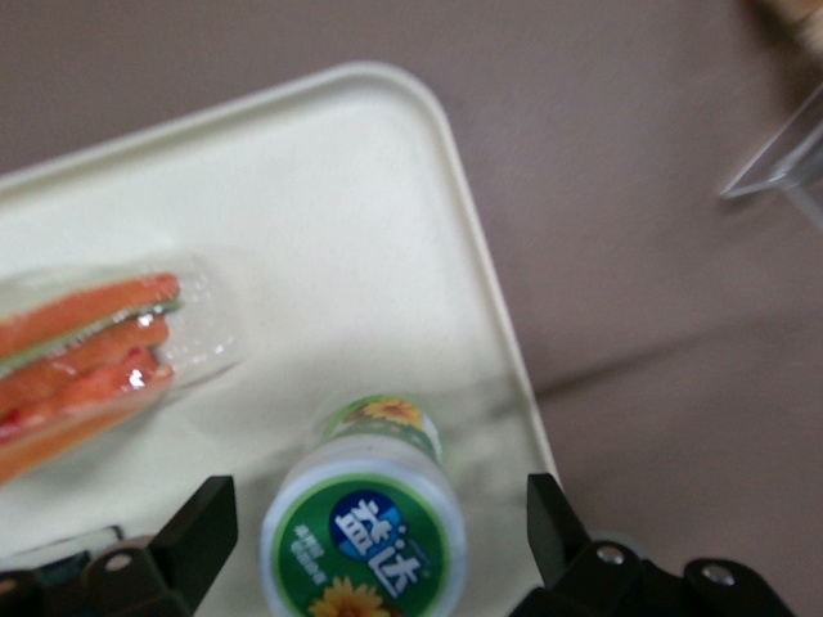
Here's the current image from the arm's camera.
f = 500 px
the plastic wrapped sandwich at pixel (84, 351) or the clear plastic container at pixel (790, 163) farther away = The clear plastic container
